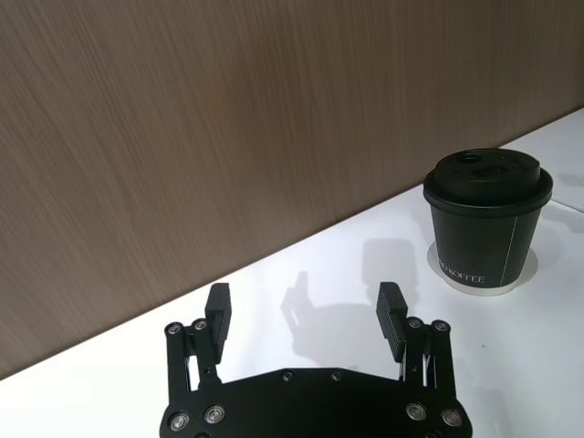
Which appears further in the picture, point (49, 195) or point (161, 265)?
point (161, 265)

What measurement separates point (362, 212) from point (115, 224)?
11.39 inches

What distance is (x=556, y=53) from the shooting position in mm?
520

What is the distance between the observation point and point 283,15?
0.328m

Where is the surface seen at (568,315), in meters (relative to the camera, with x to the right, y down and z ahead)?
(0.199, 0.068, 0.256)

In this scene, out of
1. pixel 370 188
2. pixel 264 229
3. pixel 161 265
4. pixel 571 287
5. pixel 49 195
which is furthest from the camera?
pixel 370 188

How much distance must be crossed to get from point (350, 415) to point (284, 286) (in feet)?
0.760

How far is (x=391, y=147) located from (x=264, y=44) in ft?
0.665

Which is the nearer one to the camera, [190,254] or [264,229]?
[190,254]

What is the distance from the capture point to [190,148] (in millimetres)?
336

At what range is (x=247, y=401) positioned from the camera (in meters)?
0.113

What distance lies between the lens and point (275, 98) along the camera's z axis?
355mm

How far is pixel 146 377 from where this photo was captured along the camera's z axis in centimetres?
27.8

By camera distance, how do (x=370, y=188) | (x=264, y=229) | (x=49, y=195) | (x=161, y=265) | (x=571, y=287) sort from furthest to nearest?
(x=370, y=188), (x=264, y=229), (x=161, y=265), (x=49, y=195), (x=571, y=287)

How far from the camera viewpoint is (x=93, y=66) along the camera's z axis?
27.7cm

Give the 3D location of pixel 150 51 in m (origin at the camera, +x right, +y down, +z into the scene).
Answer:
(-0.115, -0.139, 0.291)

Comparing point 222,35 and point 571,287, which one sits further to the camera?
point 222,35

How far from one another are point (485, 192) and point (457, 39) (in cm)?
28.5

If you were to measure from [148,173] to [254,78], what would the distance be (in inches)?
5.22

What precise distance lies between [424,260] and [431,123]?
214 mm

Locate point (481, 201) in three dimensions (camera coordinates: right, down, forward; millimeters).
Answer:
(129, -13, 243)

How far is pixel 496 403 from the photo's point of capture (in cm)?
21.2

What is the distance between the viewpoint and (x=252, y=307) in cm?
32.3
